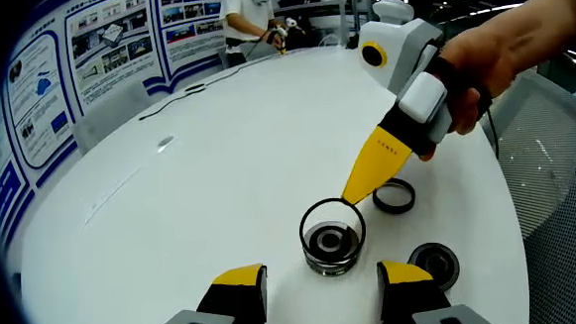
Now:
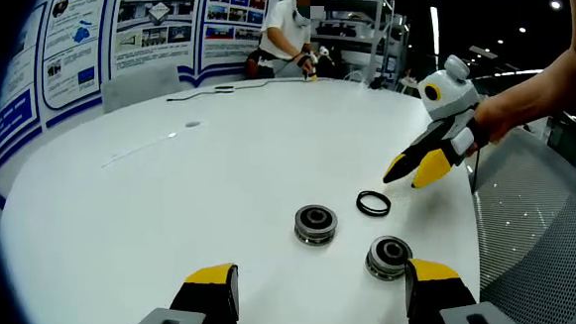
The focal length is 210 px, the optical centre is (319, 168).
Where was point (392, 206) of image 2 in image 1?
[415, 192]
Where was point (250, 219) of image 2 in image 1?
[248, 254]
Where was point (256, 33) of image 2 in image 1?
[217, 23]
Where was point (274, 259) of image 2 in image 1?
[289, 303]
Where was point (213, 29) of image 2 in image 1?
[172, 31]
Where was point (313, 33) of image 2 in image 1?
[276, 7]
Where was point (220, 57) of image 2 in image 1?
[187, 57]
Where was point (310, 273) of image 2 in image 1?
[337, 313]
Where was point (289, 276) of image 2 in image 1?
[313, 322]
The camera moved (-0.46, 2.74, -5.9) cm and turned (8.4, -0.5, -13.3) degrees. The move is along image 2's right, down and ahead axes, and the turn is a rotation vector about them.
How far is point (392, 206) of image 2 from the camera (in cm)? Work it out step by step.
Same point in image 1: (415, 192)
Lens distortion: too large to triangulate
Depth ≈ 25.8 cm
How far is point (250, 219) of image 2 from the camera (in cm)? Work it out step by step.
Same point in image 1: (248, 254)
Lens distortion: too large to triangulate
Depth ≈ 21.2 cm
